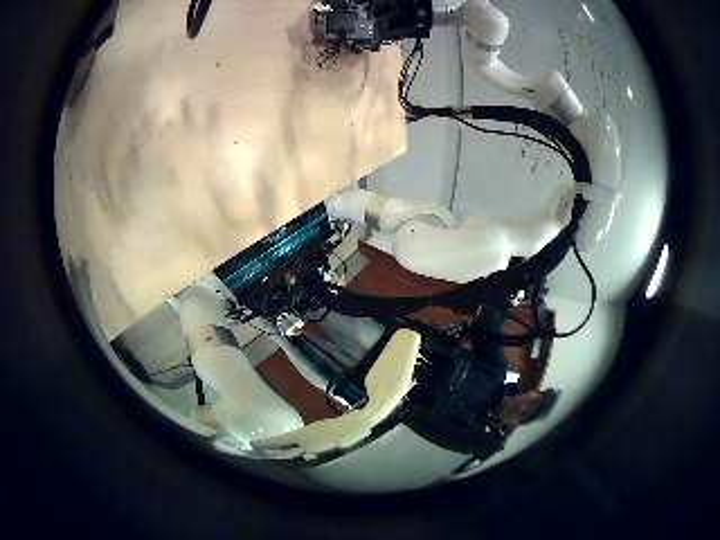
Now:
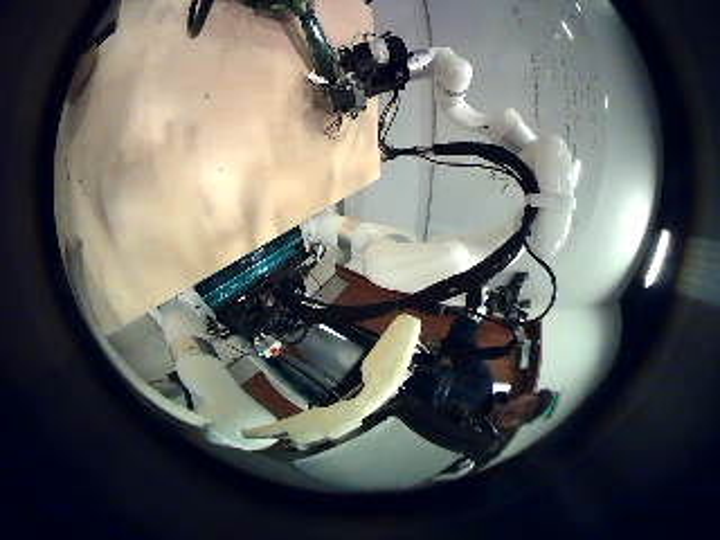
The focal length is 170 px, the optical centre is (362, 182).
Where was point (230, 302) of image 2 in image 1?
[252, 284]
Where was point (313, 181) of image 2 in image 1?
[337, 153]
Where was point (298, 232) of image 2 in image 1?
[322, 209]
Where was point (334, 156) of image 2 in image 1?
[354, 124]
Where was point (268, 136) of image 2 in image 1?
[285, 105]
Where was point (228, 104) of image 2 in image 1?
[238, 74]
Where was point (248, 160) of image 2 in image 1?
[264, 133]
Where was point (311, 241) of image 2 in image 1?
[336, 218]
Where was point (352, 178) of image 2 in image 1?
[376, 151]
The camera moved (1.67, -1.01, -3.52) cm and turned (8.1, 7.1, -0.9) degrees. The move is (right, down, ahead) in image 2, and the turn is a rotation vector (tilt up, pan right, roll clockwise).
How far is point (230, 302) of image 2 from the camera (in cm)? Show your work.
In image 1: (252, 284)
Lens distortion: too large to triangulate
Estimated depth ≈ 28.9 cm
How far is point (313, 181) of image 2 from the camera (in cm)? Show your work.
In image 1: (337, 153)
Lens distortion: small
Without the rotation = (337, 153) rotated by (-8.1, -7.1, 0.9) degrees = (316, 176)
Parallax in y = 176 − 181 = -5 px, too small to triangulate
Estimated depth ≈ 44.2 cm
